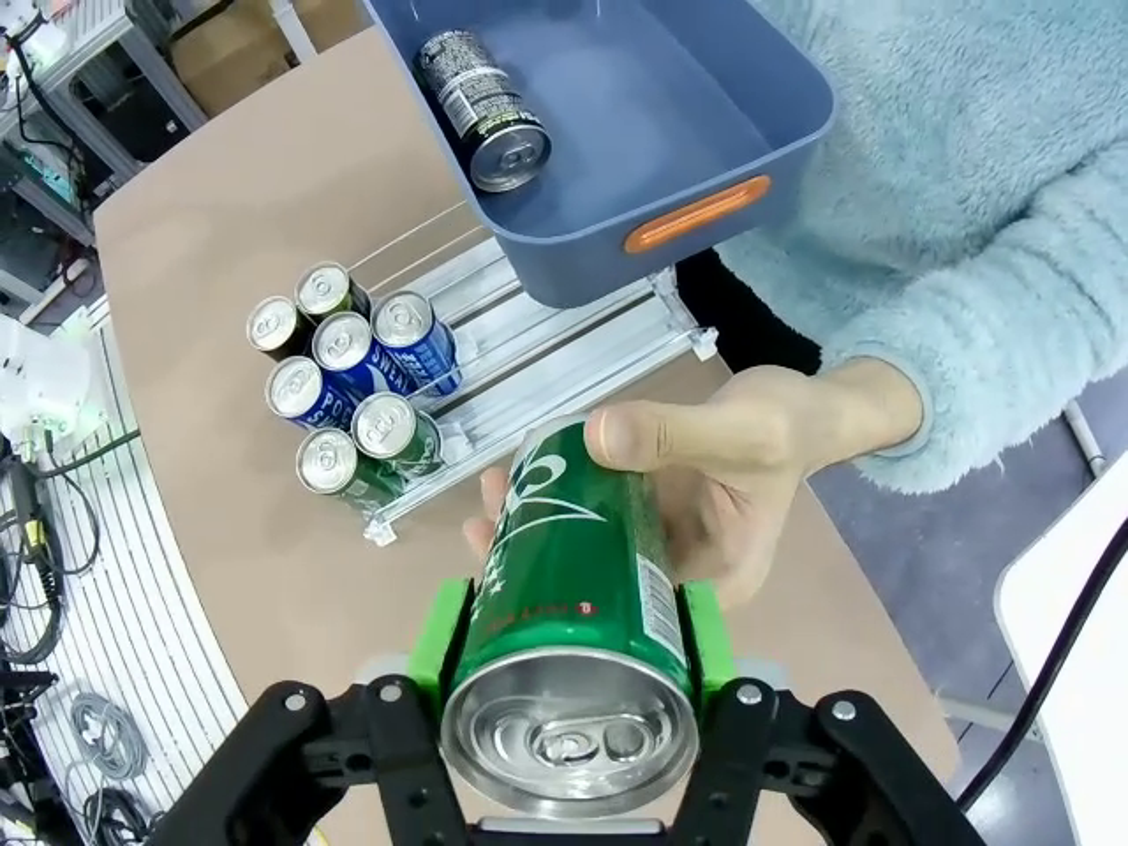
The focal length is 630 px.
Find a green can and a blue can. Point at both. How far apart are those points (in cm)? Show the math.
Green can: pixel (393, 432), depth ≈ 46.9 cm
Blue can: pixel (416, 339), depth ≈ 48.7 cm
Difference across the image ≈ 7.5 cm
Depth difference = 48.7 − 46.9 = 1.8 cm
Distance = √(difference across the image² + depth difference²) = √(7.5² + 1.8²) = 7.7 cm
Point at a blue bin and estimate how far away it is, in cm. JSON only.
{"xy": [682, 113], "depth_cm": 37.8}
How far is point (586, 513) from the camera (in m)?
0.146
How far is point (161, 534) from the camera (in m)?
0.747
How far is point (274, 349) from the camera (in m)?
0.513
